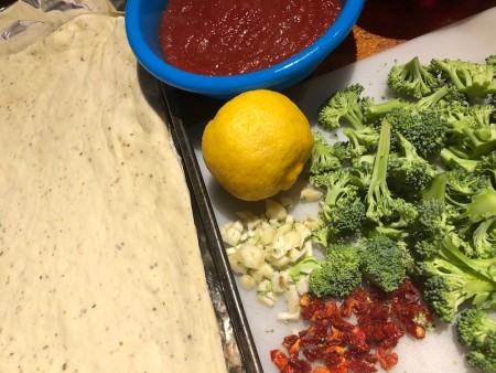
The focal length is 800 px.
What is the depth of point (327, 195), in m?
0.529
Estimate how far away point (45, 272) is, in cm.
52.3
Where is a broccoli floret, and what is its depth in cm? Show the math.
Position in the image: (383, 194)
Endpoints: (383, 120), (389, 232)
Span in pixels = √((389 − 383)² + (232 − 120)²) = 112 px
Physical span ≈ 7.1 cm
Depth = focal length × physical span / span in pixels = 800 × 7.1 / 112 = 50.7 cm
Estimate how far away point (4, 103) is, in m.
0.606
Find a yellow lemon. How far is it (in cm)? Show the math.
Position in the image: (257, 145)
Endpoints: (220, 184), (294, 104)
Span in pixels = √((294 − 220)² + (184 − 104)²) = 109 px
Physical span ≈ 6.9 cm
Depth = focal length × physical span / span in pixels = 800 × 6.9 / 109 = 50.6 cm
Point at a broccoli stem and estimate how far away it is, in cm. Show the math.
Position in the image: (379, 170)
Endpoints: (372, 219), (387, 121)
Span in pixels = √((387 − 372)² + (219 − 121)²) = 99 px
Physical span ≈ 6.4 cm
Depth = focal length × physical span / span in pixels = 800 × 6.4 / 99 = 51.7 cm
